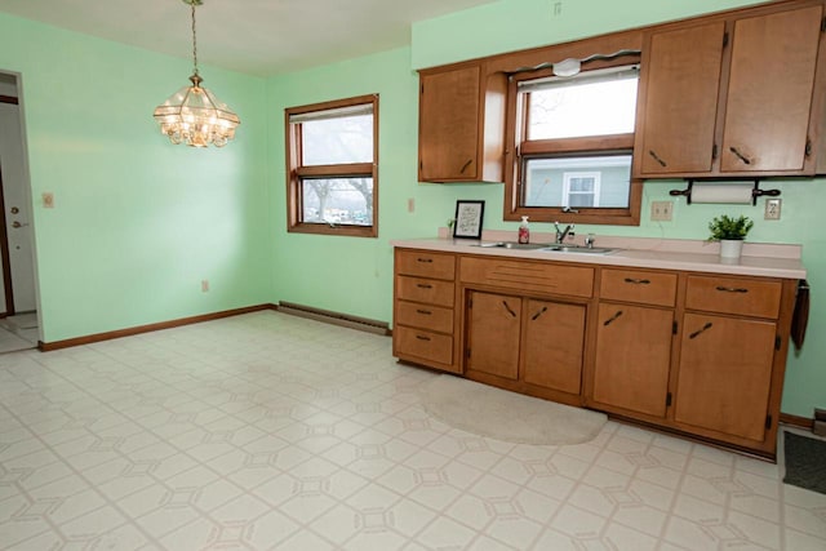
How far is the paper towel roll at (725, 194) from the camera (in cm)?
264.8
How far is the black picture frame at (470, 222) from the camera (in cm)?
375.0
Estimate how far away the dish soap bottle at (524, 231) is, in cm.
339.1
